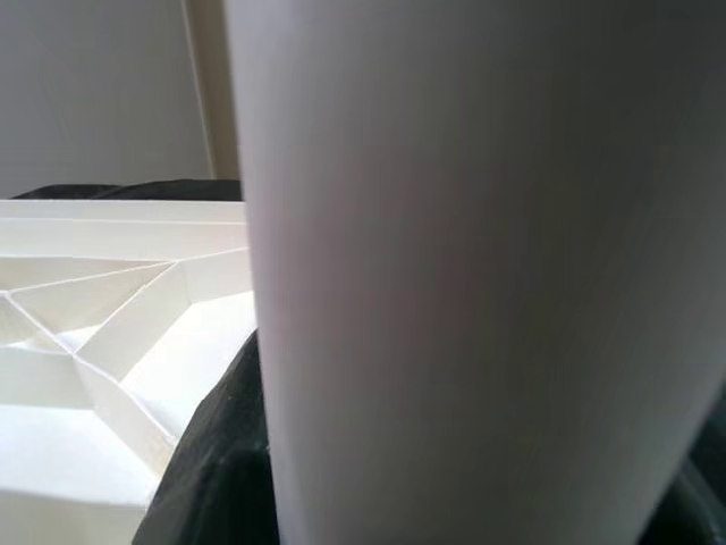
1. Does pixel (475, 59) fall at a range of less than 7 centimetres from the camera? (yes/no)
yes
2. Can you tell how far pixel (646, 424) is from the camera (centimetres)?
6.2 centimetres or so.
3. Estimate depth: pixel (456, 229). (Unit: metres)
Roughly 0.052 metres from the viewpoint.
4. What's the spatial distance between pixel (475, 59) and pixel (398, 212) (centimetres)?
That's roughly 1.8 centimetres.
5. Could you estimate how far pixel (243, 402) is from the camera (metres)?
The depth is 0.068 metres.
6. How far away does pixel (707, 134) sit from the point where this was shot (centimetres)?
4.8 centimetres, roughly.
